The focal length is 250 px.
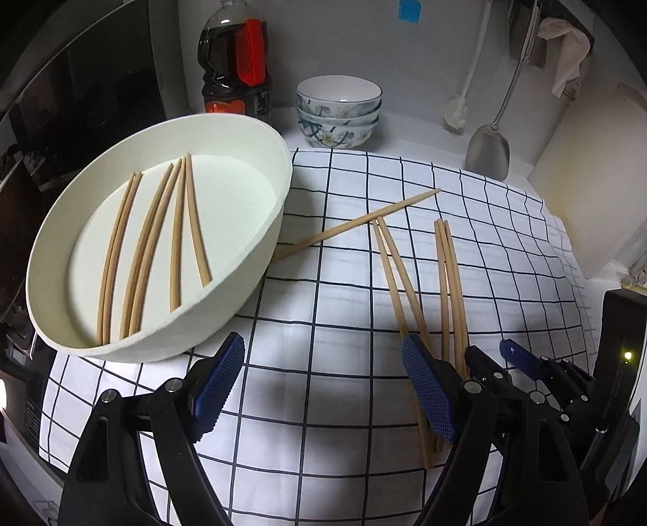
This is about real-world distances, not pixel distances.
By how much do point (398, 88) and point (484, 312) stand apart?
35.9cm

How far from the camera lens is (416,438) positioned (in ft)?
0.483

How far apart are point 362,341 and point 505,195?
33.1 cm

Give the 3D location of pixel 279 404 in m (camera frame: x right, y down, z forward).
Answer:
(-0.031, 0.095, 0.156)

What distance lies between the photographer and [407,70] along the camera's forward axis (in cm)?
28.4

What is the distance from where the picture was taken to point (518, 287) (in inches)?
9.09

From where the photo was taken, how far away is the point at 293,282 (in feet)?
0.696

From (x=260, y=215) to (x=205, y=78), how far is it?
0.739ft

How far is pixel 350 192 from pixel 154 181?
0.809 ft

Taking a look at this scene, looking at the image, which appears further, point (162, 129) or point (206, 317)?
point (162, 129)

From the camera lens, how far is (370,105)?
254mm

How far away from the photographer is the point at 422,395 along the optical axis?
0.280ft

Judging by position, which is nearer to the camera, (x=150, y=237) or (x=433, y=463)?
(x=433, y=463)

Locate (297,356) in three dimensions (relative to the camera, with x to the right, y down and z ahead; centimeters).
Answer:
(-1.9, 6.4, 17.7)

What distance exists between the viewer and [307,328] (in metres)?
0.191

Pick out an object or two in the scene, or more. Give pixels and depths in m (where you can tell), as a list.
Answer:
- white brush [459,111]: 0.315 m
- dark sauce bottle [237,69]: 0.224 m
- white oval tray [259,227]
- metal spatula [487,150]: 0.295 m

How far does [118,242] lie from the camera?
0.621 ft

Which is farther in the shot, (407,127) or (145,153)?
(407,127)
